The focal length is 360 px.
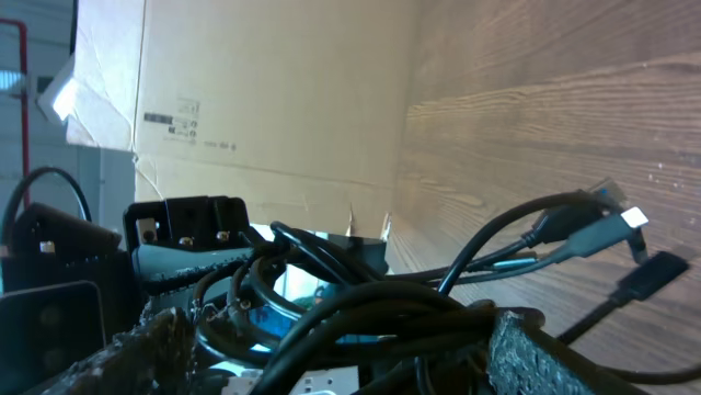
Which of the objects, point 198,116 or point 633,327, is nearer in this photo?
point 633,327

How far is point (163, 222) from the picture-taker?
20.7 cm

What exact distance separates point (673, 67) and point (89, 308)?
41.8 centimetres

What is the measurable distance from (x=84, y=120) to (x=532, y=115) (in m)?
0.982

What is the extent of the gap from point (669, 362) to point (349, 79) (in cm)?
83.3

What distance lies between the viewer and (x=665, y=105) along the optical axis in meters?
0.276

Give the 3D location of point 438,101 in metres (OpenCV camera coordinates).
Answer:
(0.186, -0.192, 0.729)

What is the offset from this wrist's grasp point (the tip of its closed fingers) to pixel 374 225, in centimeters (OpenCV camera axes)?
(7.4, 4.9, 90.6)

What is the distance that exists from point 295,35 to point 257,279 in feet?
2.908

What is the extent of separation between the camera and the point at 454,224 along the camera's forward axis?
605mm

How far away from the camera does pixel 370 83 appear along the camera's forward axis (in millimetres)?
943

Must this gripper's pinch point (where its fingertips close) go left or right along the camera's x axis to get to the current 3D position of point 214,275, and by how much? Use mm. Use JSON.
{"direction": "left", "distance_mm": 61}

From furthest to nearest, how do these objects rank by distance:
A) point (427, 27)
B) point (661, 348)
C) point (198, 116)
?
point (198, 116) → point (427, 27) → point (661, 348)

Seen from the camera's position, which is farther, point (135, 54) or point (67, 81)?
point (67, 81)

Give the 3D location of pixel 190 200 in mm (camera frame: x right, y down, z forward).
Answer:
(-98, 3, 220)

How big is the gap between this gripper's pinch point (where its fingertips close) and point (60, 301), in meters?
0.142

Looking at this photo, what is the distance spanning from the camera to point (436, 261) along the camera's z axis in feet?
2.159

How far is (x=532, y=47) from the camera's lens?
0.445 meters

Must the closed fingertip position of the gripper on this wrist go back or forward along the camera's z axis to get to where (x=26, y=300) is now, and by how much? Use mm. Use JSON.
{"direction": "forward", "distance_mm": 52}

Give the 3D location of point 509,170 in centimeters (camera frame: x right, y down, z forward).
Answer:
(21.3, -3.3, 46.6)

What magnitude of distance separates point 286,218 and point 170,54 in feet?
1.658

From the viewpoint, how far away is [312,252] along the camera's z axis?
14.0 centimetres

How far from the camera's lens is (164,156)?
0.908 m

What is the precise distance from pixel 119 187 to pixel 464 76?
3.681 m

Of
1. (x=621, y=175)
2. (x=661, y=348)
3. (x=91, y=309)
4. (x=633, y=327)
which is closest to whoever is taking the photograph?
(x=91, y=309)

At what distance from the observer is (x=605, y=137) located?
0.326 metres
